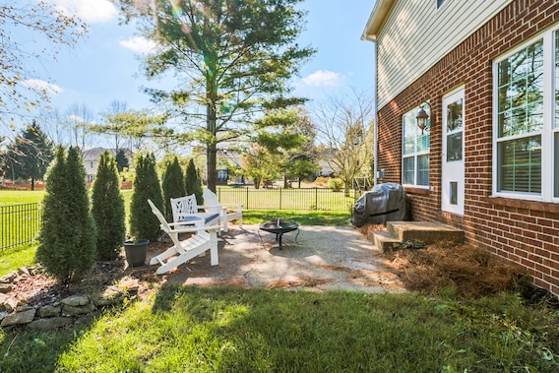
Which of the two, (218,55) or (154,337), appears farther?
(218,55)

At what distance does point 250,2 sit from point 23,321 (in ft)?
32.8

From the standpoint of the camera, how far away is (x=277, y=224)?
5791 millimetres

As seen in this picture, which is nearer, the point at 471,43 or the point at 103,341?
the point at 103,341

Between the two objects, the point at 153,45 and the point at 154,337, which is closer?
the point at 154,337

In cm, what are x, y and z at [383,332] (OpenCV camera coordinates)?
(85, 120, 244)

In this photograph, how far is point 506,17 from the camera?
3.71m

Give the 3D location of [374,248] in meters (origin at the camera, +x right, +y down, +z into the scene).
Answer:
(1.81, 1.19, 5.69)

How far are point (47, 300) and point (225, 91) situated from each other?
29.4ft

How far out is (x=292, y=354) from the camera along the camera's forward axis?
2149 millimetres

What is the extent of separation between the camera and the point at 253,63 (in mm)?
10595

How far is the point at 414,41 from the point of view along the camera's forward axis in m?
6.67

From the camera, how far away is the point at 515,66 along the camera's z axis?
12.0 feet

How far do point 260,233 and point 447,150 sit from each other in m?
4.38

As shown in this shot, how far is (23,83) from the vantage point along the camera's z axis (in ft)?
13.2

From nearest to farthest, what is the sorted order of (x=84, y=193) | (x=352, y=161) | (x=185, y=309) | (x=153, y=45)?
(x=185, y=309) → (x=84, y=193) → (x=153, y=45) → (x=352, y=161)

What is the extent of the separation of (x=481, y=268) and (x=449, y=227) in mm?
1455

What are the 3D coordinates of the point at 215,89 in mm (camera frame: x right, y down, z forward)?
(-2295, -3449, 10516)

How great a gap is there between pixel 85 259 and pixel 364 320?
11.2ft

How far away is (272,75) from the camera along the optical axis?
34.2ft

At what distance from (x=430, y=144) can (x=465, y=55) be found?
1.70 meters

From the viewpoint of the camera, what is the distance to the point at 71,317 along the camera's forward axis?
2.88m

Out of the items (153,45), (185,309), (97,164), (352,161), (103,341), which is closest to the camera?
(103,341)
